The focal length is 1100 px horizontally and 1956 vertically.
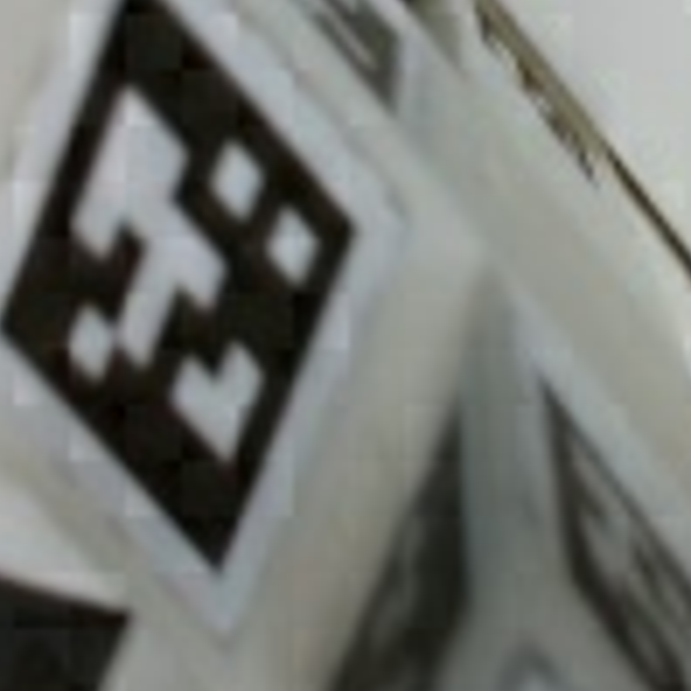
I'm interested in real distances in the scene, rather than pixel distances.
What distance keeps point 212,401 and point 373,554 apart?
0.046 ft

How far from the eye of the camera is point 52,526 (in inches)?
3.84

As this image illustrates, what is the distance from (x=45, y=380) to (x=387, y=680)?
0.03 m

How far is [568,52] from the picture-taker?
151mm

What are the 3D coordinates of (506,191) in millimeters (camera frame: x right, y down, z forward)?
(13, -7, 92)

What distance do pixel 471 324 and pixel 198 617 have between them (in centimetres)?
2.5

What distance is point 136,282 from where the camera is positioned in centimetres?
8.5

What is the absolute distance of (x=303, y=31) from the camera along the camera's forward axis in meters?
0.08

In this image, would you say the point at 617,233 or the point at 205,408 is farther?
the point at 617,233

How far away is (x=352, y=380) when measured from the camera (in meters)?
0.09

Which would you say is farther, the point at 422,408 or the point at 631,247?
the point at 631,247

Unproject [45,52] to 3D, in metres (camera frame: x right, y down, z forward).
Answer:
(-0.022, -0.012, 0.082)

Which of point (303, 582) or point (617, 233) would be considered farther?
point (617, 233)

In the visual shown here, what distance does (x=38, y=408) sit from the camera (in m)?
0.09

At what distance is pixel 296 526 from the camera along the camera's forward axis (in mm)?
88

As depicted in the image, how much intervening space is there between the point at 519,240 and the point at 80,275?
0.110 ft

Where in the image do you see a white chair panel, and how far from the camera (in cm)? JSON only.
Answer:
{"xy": [589, 31], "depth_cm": 15.0}

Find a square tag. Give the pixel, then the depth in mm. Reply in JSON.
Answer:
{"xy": [184, 226], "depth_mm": 84}

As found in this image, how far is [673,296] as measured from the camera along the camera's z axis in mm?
151
